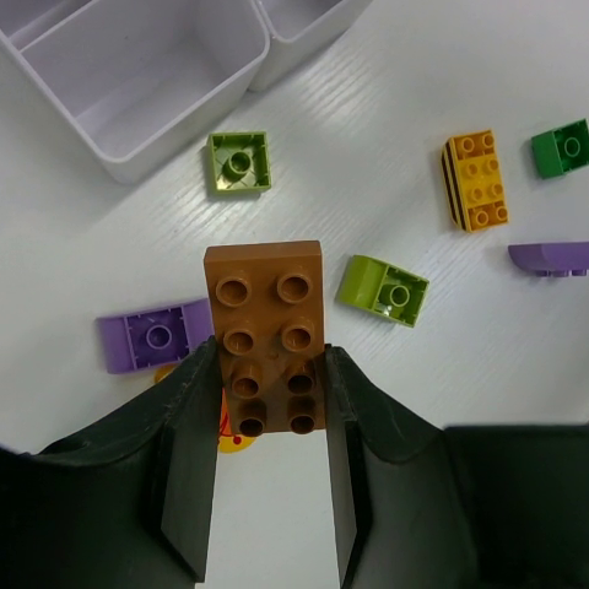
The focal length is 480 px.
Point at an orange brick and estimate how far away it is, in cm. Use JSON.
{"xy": [264, 287], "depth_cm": 13.2}
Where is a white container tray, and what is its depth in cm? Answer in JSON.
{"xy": [141, 74], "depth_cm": 26.8}
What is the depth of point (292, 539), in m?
0.31
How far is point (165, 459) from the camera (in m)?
0.08
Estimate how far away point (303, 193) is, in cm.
30.0
